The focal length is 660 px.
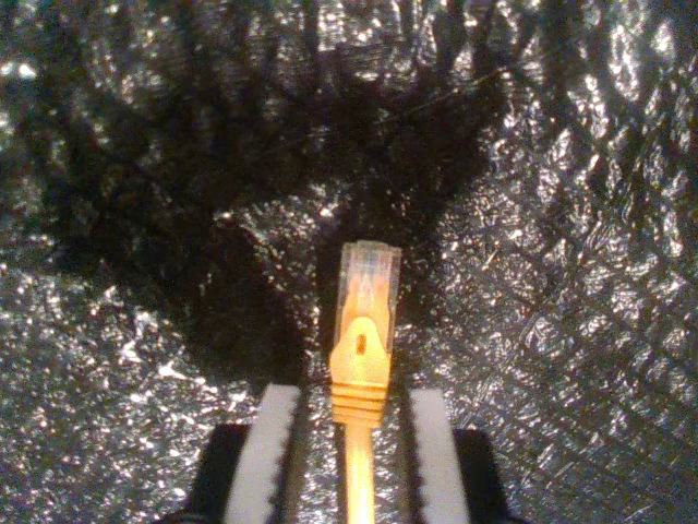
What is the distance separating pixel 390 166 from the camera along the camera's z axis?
0.417 feet

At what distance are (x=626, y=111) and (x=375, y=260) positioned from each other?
0.06 meters

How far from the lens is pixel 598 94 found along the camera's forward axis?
0.13 meters

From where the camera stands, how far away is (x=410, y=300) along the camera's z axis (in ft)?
0.47

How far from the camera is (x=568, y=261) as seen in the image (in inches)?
5.76

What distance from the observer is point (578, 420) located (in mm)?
173

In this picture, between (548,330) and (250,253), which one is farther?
(548,330)

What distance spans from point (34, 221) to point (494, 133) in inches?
3.38

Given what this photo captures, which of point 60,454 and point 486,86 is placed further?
point 60,454

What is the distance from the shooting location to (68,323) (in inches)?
5.10

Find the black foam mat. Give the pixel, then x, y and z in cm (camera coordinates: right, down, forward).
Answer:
(566, 361), at (5.1, 2.5, 16.2)

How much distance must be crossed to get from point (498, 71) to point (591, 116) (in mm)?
22

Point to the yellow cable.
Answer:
[359,460]

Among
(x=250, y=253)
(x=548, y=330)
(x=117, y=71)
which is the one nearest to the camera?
(x=117, y=71)

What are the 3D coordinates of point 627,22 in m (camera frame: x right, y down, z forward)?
(0.049, -0.043, 0.121)

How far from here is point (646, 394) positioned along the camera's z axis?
0.567 ft

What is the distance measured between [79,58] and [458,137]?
0.221 ft

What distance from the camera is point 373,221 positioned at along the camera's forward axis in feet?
0.43

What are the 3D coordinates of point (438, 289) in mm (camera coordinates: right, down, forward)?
(18, 6, 144)
